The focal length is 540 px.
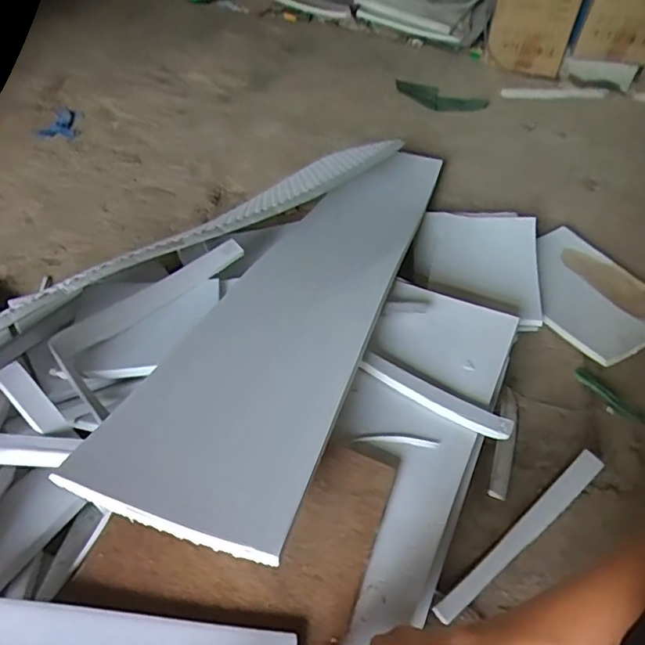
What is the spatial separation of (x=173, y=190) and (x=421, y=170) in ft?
1.50

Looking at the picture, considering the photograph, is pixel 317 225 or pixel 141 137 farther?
pixel 141 137

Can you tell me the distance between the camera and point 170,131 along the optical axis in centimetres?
108.0

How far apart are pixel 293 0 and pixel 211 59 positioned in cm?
39.2

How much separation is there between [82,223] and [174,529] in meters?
0.61

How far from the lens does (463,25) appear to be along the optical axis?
1.46 meters

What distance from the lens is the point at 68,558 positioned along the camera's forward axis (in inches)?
19.41

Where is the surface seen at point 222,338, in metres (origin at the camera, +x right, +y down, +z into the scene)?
(-0.138, 0.022, 0.744)

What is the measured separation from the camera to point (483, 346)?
2.189 ft

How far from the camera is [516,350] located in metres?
0.78

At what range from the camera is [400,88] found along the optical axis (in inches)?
50.58

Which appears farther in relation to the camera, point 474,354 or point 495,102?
point 495,102

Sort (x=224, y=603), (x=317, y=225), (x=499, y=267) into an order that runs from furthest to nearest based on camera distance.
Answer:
(x=499, y=267)
(x=317, y=225)
(x=224, y=603)

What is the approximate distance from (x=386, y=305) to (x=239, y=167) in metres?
0.51

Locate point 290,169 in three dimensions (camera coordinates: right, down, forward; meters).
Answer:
(-0.062, -0.300, 1.058)

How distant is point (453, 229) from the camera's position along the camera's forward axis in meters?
0.96

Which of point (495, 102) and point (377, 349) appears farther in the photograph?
point (495, 102)

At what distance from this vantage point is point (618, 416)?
730mm

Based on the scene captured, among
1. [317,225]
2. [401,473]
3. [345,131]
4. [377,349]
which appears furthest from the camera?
[345,131]

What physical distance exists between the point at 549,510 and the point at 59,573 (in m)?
0.52

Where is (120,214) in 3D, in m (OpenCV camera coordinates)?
(-0.339, -0.182, 0.904)

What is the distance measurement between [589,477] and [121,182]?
0.87 meters

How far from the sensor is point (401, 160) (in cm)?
100.3
